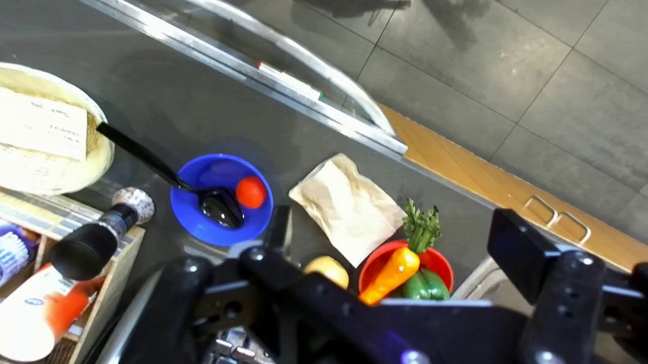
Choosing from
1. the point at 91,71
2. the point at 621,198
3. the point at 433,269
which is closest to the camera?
the point at 91,71

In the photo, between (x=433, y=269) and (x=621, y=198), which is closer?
(x=433, y=269)

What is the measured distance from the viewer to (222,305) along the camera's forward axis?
0.351 ft

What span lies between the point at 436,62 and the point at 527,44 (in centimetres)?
32.4

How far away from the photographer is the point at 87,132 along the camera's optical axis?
51.0cm

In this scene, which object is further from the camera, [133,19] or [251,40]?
[251,40]

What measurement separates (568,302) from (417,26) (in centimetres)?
135.9

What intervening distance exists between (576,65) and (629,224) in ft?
2.510

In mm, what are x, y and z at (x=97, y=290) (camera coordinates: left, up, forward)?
(307, -148, 503)

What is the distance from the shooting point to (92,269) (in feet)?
1.395

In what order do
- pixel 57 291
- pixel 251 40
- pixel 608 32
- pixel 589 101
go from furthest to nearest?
pixel 589 101, pixel 608 32, pixel 251 40, pixel 57 291

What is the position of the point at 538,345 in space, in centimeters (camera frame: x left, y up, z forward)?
(-4.2, -3.2, 7.2)

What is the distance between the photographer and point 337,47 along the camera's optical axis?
1.313 metres

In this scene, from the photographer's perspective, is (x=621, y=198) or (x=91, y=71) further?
(x=621, y=198)

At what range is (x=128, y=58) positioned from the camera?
477mm

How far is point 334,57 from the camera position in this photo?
4.340 feet

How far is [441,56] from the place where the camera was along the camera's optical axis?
1.326 metres

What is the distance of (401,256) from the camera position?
0.515 m

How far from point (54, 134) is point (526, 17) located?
1.413 meters

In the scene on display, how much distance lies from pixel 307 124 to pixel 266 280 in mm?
421

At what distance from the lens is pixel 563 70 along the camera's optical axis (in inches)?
52.89

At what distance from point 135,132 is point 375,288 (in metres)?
0.406

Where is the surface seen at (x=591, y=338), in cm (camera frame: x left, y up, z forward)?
(-5.4, -3.1, 7.5)
